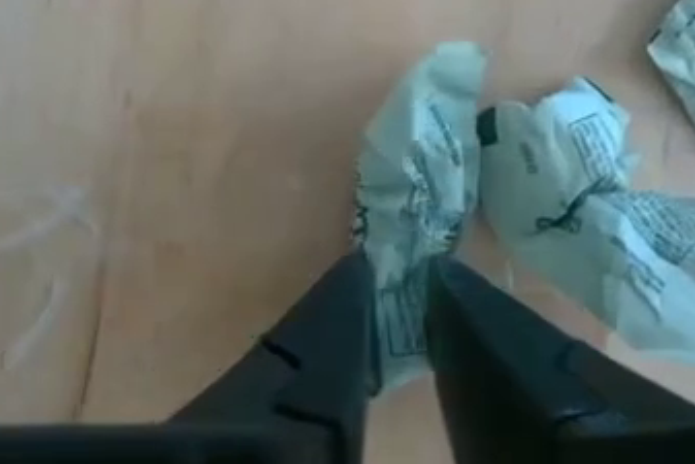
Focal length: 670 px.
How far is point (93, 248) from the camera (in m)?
0.103
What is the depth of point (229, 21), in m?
0.107
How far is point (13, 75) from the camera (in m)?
0.101
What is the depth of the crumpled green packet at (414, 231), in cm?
10.5
